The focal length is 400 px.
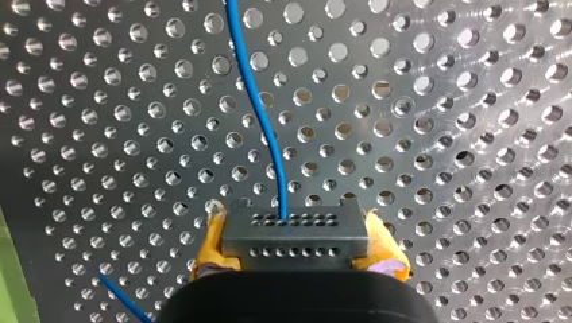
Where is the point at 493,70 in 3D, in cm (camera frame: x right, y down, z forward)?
(9.8, -4.9, 19.5)

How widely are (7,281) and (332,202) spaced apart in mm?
234

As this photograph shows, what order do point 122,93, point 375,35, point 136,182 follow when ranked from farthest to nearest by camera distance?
point 136,182, point 122,93, point 375,35

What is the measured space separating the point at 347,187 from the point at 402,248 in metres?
0.050

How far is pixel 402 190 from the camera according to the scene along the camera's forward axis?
22.3 centimetres

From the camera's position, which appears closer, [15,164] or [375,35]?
[375,35]

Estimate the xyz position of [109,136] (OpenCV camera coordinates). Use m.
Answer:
(-0.101, -0.021, 0.232)

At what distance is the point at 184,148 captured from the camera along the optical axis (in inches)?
9.02

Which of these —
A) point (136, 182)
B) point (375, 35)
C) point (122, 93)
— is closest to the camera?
point (375, 35)

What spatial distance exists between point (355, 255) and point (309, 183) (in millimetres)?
115

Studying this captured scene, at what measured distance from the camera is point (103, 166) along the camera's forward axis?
0.239 m

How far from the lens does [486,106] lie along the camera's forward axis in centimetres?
20.2

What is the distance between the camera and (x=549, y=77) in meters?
0.194

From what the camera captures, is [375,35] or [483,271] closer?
[375,35]

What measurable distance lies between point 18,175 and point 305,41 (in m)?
0.192

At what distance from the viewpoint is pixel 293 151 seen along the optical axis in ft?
0.739

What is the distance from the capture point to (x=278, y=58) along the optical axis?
20.5 centimetres

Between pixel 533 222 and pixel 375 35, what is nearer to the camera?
pixel 375 35

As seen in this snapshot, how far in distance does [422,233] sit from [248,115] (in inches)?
4.70

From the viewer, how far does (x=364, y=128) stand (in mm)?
213

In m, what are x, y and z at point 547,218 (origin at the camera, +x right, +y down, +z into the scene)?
(0.139, 0.025, 0.219)

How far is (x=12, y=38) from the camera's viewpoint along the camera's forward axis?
0.217 metres

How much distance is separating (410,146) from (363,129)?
0.086 feet
